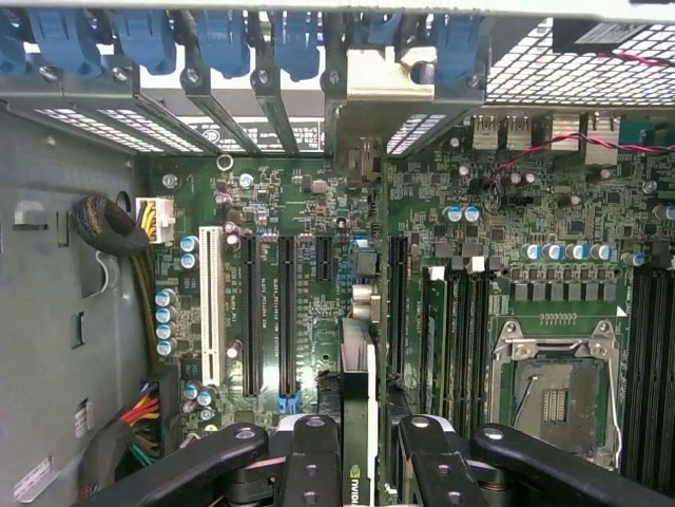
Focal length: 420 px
[INFO] pixel column 332, row 181 z-depth: 23 cm
[INFO] closest between pixel column 555, row 383 and pixel column 317, row 22: Pixel column 317, row 22
[INFO] pixel column 458, row 263/pixel column 243, row 55 farther from lens: Pixel column 458, row 263
